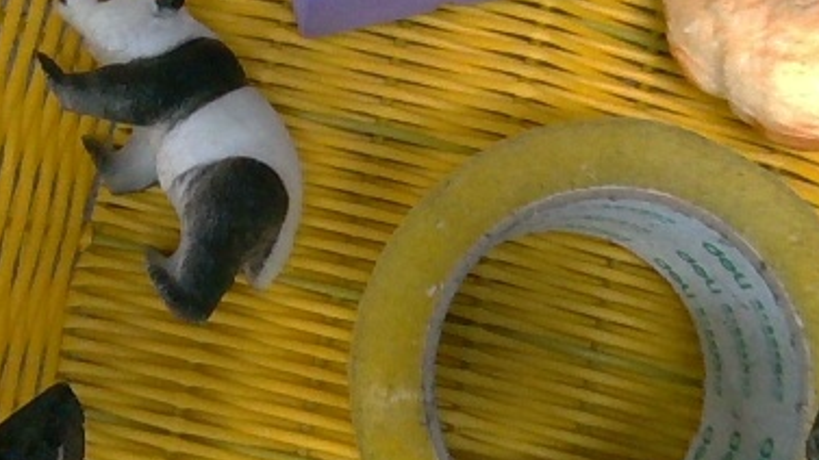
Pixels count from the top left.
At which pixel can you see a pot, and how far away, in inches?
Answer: I can't tell, because I don't see any pot.
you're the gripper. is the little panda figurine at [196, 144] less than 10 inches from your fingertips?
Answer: Yes.
